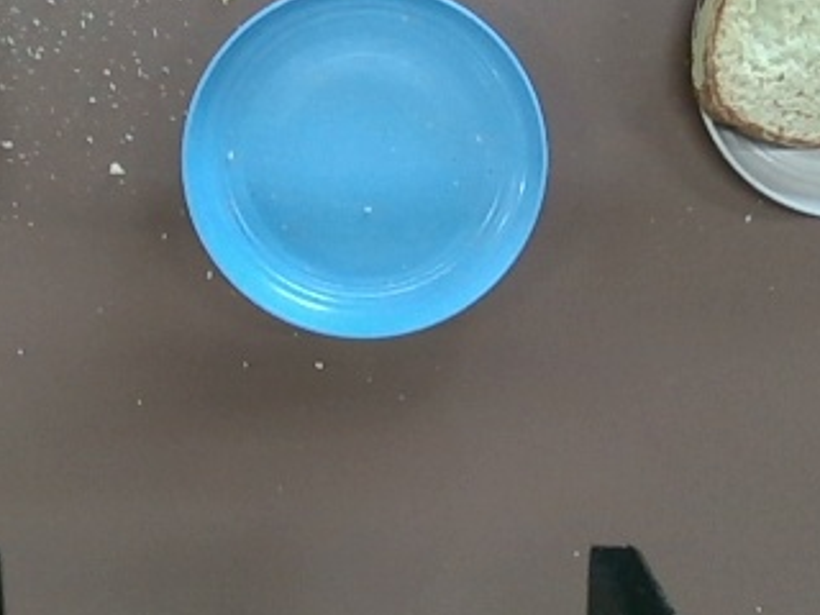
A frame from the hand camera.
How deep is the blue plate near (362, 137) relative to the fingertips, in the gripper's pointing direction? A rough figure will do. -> 0.40 metres
